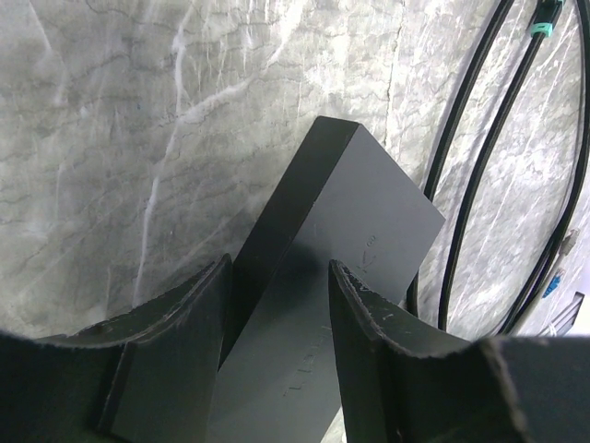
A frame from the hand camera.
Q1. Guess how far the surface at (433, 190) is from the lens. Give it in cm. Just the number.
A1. 22.6

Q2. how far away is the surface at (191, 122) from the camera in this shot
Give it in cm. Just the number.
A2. 12.5

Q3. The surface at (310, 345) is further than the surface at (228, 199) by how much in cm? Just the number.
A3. 2.4

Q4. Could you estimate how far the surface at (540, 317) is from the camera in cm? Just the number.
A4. 54.7

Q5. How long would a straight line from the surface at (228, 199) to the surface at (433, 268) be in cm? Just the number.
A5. 18.9

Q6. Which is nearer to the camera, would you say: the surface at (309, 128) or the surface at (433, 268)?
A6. surface at (309, 128)

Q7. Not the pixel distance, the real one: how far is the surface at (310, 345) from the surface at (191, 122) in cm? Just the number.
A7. 11.1

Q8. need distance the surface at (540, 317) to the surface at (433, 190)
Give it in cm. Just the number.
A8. 46.3

